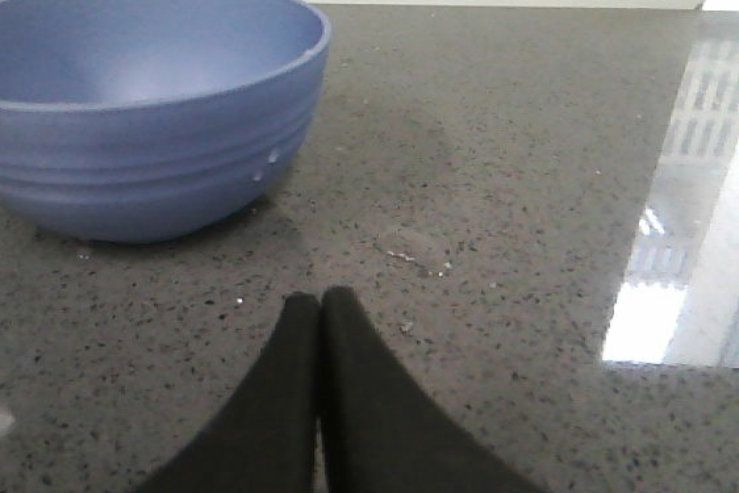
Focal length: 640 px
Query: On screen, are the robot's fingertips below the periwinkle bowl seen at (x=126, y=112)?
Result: Yes.
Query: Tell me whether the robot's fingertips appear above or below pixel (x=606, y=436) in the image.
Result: The robot's fingertips appear above pixel (x=606, y=436) in the image.
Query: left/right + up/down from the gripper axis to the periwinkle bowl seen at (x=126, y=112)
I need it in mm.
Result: Go 53 mm left and 23 mm up.
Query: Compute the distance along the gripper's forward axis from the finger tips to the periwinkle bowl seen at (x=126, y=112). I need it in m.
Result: About 0.070 m along the axis.
